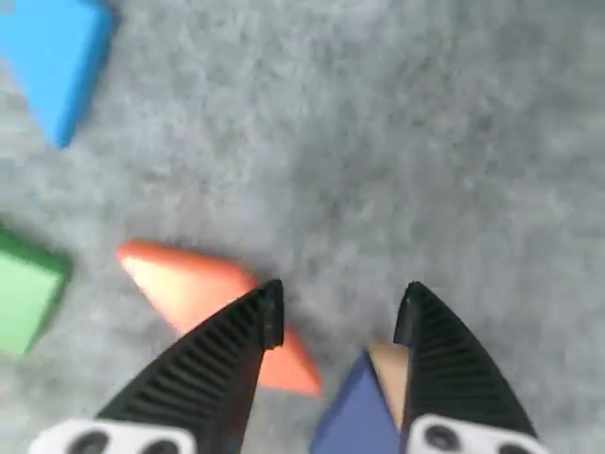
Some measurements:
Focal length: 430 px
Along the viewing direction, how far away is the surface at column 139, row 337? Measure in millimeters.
138 millimeters
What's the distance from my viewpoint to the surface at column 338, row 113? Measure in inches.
4.3 inches
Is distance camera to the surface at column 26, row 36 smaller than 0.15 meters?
yep
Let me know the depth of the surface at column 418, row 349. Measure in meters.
0.097 meters
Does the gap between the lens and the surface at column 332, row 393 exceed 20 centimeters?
nope
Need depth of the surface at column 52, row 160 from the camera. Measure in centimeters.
11.6 centimeters
